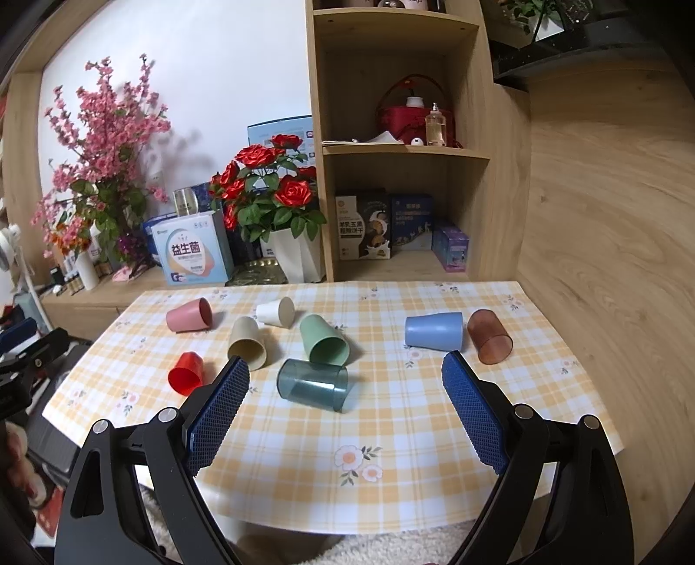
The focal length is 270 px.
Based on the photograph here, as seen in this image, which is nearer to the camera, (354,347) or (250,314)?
(354,347)

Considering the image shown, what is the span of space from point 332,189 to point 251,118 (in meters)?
0.49

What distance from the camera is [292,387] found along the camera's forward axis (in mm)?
363

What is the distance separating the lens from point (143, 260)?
1.01m

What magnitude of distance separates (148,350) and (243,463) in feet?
1.30

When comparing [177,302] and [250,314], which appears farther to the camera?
[177,302]

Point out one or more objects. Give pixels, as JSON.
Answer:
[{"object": "wood wall", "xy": [608, 217]}]

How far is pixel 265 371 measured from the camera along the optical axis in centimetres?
45.7

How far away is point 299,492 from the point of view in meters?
0.26

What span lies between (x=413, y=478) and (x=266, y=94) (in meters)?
1.14

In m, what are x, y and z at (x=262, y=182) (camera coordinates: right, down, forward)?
(-0.184, -0.242, 0.562)

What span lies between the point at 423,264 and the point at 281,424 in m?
0.67

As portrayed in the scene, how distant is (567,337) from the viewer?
43.1cm

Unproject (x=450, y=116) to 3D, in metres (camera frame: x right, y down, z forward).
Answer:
(0.333, -0.534, 0.661)

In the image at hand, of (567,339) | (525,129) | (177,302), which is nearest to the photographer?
(567,339)

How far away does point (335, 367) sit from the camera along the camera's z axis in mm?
377

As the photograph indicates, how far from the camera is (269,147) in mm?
809

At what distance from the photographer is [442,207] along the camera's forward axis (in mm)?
926
